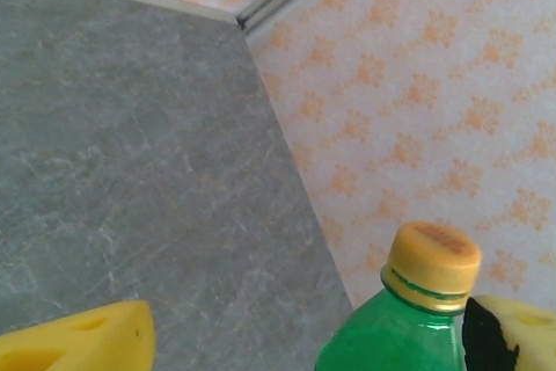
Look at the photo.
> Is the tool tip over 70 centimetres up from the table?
No.
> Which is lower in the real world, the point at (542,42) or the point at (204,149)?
The point at (204,149).
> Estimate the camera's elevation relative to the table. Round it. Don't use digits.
Forty-one centimetres.
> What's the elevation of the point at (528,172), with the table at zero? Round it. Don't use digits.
Thirty centimetres.
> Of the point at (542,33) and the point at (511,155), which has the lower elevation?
The point at (511,155).
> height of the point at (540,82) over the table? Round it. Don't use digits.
Thirty-six centimetres.
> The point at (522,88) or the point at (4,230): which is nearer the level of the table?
The point at (4,230).
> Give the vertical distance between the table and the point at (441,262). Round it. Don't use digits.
Thirty-five centimetres.
